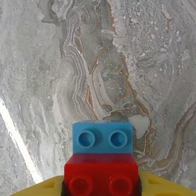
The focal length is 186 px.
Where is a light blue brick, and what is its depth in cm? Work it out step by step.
Pixel: (102, 137)
Endpoints: (72, 138), (132, 138)
Size in the image = 132 − 72 = 60 px
Real size ≈ 2.9 cm
Distance from the camera = focal length × real size ÷ size in the image = 186 × 2.9 ÷ 60 = 9.0 cm
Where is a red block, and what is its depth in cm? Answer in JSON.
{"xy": [101, 164], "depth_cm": 7.8}
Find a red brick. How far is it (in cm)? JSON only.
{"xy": [101, 192], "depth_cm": 7.8}
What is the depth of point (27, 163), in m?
0.179
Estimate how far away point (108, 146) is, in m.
0.091
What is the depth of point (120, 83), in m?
0.173
